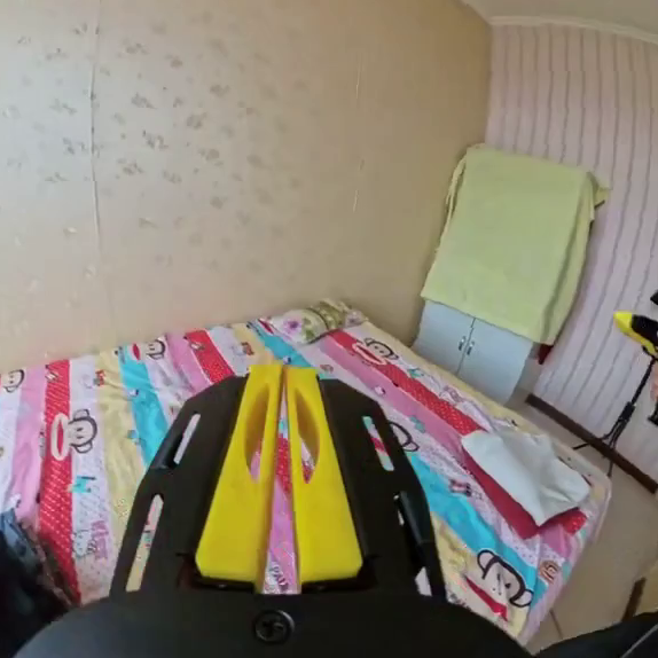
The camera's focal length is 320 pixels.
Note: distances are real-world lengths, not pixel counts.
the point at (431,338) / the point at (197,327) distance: 6.5 ft
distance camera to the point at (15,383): 3.4 ft
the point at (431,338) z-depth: 9.2 ft
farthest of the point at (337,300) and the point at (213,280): the point at (337,300)
